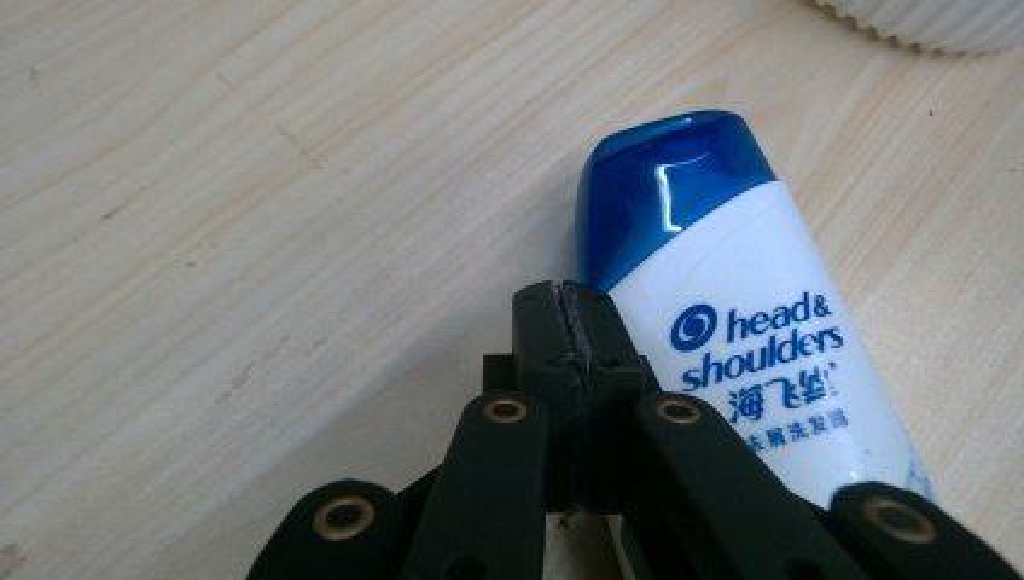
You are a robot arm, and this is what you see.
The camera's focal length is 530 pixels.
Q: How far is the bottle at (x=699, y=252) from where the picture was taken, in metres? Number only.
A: 0.108
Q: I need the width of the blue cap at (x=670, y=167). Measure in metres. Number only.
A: 0.026
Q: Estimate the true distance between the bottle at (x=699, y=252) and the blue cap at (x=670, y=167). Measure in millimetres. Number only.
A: 20
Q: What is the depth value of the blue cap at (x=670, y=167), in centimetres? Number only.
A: 11.3
